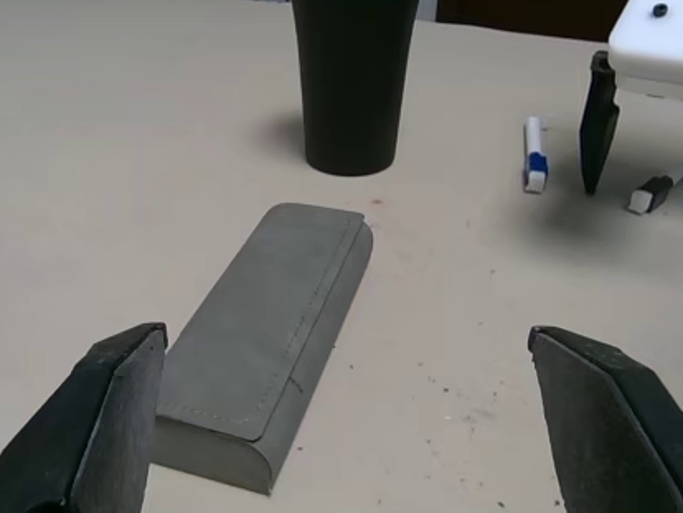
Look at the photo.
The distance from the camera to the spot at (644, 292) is 31.6 centimeters.
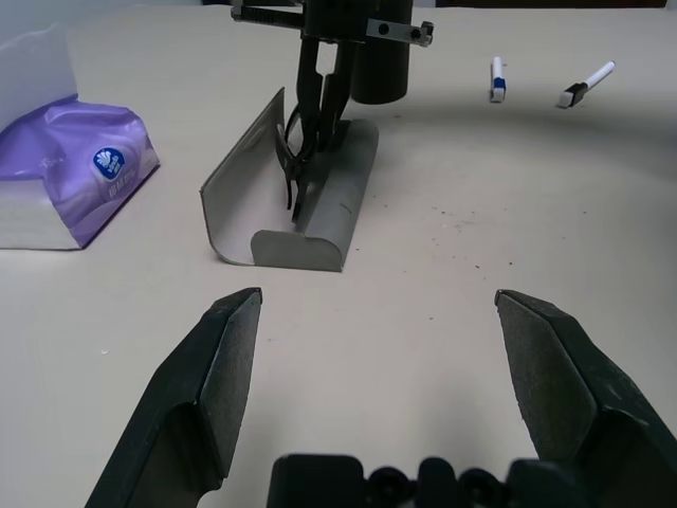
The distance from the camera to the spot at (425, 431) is 16.5 centimeters.
